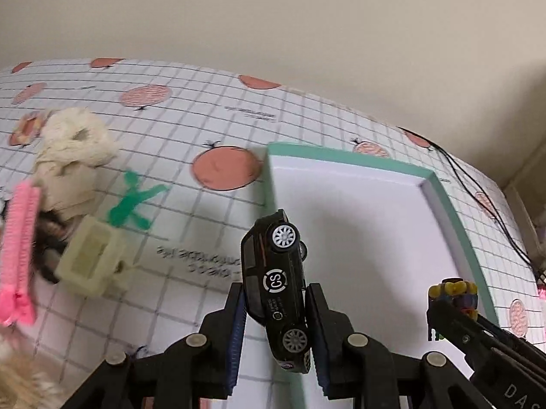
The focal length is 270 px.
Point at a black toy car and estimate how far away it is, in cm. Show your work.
Position in the image: (273, 251)
Edge pixels: (245, 293), (304, 290)
Apparent size = sqrt((304 - 245)**2 + (293 - 290)**2) = 59 px
Actual size ~ 2.4 cm
Depth = focal length * actual size / apparent size = 270 * 2.4 / 59 = 11.0 cm
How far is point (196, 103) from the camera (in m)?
0.311
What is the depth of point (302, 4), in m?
0.313
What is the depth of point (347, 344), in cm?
7.5
